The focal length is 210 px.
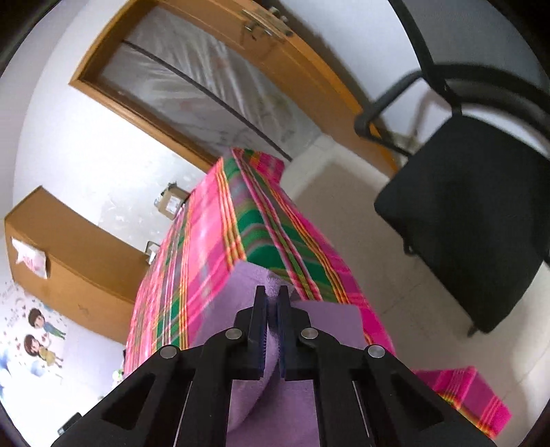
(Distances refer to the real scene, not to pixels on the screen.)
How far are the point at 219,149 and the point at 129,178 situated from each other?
2.523 ft

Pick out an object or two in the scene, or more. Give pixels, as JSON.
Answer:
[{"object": "black mesh office chair", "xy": [464, 206]}, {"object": "purple cloth", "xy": [248, 279]}]

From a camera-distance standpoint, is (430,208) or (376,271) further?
(376,271)

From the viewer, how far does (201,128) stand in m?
1.473

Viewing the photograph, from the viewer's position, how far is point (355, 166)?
1241 mm

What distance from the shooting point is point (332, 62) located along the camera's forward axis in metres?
0.792

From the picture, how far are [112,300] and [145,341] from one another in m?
1.213

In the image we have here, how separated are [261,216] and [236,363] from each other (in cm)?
21.9

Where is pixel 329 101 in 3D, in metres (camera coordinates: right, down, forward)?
(0.242, -0.585, 0.775)

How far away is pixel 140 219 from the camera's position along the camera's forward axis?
1.503 meters

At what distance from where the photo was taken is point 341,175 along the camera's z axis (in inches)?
50.97

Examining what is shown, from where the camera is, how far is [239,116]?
1.490 metres

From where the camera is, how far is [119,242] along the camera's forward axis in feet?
4.978

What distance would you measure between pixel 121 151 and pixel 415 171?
1.681m

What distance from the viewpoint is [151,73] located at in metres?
1.072

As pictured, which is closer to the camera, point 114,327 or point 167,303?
point 167,303

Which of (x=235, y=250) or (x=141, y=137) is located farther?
(x=141, y=137)

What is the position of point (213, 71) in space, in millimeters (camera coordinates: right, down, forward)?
(-466, -1252, 1217)
